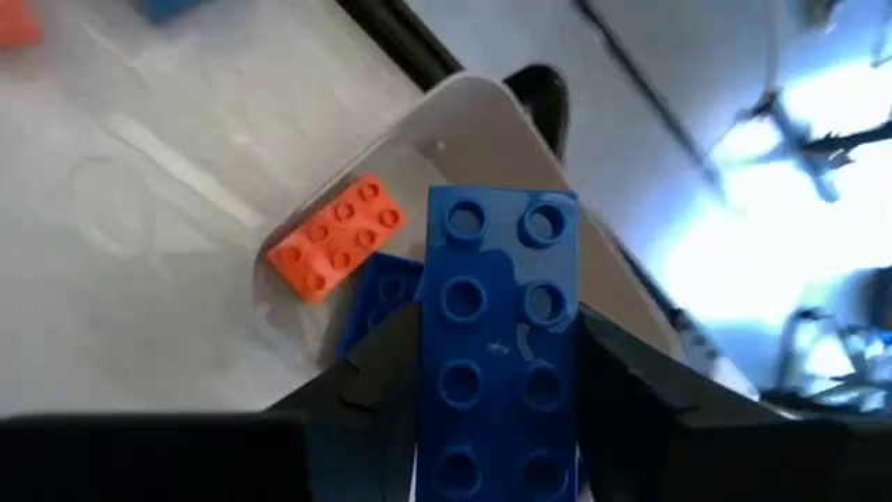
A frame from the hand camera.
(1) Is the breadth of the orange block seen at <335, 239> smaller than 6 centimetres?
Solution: yes
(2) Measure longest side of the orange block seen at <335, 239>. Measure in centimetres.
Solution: It's 6.3 centimetres long.
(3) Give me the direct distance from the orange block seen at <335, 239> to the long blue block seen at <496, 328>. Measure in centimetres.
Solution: roughly 13.1 centimetres
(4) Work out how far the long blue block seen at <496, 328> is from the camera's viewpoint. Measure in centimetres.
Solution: It's roughly 9.0 centimetres from the lens.
